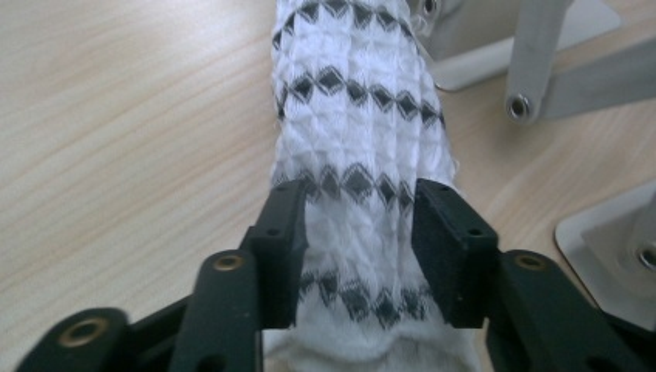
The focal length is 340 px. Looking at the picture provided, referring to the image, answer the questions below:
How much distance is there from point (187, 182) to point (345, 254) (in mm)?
83

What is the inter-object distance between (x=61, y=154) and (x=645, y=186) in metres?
0.263

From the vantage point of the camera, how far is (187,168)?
14.6 centimetres

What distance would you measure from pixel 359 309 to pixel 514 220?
91 mm

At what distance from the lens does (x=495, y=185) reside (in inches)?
5.94

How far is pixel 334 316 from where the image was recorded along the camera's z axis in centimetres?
9.2

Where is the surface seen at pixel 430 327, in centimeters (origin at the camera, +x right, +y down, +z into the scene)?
(2.9, 3.9, 9.3)

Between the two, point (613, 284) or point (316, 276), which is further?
point (613, 284)

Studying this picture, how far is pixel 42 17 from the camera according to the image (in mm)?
179

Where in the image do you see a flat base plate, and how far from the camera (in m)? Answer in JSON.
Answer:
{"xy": [611, 250], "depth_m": 0.109}

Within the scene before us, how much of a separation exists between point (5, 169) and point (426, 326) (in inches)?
6.98

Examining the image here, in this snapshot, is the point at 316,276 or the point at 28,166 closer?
the point at 316,276

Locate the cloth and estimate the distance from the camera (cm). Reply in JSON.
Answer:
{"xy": [356, 117], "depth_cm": 11.8}

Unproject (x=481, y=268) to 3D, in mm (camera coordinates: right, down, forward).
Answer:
(33, 18, 72)

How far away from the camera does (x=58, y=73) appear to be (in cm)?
16.4

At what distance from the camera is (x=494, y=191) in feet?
0.491

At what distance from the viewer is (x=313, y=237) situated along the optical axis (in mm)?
98

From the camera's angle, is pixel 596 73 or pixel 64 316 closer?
pixel 596 73

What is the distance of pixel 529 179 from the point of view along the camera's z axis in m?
0.153
